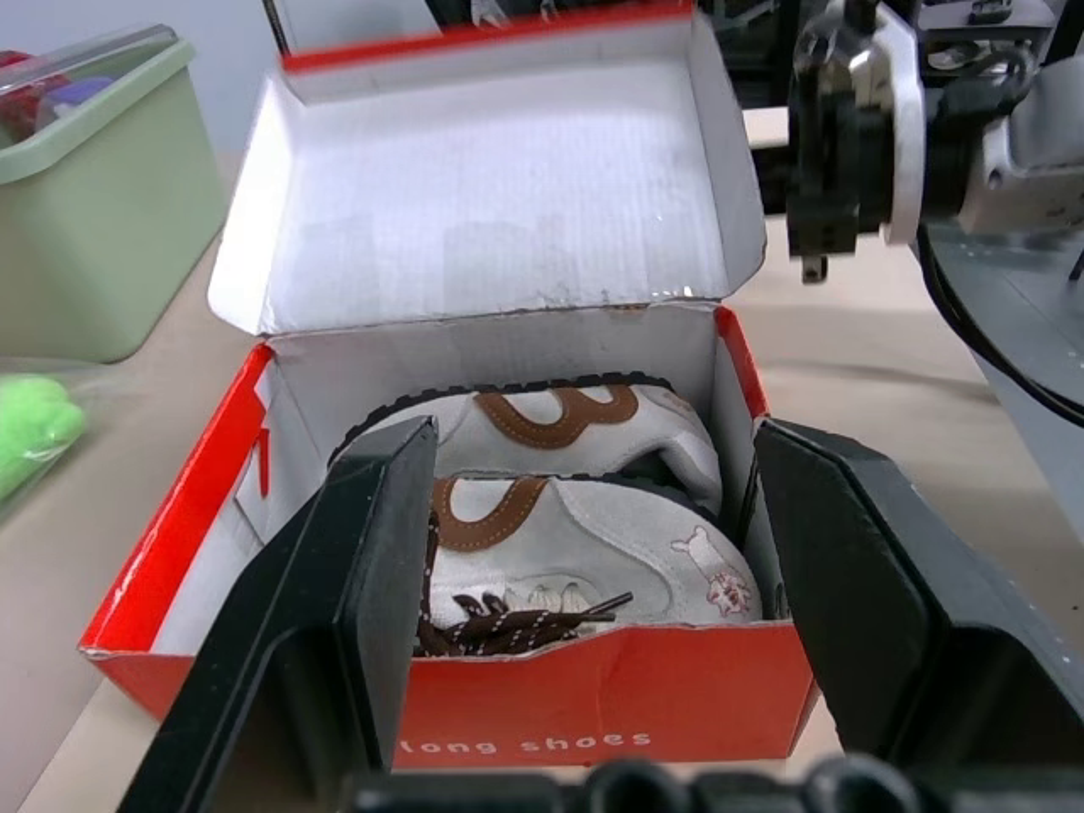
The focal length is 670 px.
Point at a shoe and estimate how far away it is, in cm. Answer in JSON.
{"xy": [637, 431], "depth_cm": 24.1}
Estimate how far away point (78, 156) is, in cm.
39.3
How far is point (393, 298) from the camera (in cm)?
27.3
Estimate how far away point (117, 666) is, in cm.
18.0
